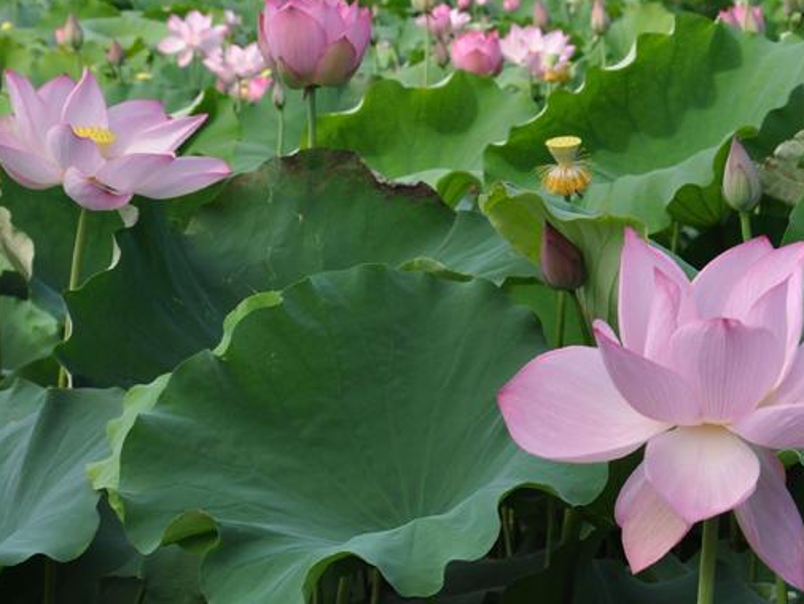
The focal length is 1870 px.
what depth is the pink lotus bud at x=314, y=39 at
Report lengths in feet. Just the number.
5.9
what depth is the pink lotus flower at x=709, y=397 at
Report lengths in feet. Just the number.
3.6
what depth is the large green lotus leaf at x=339, y=439 at
Report lengths in feet. Just the number.
4.7
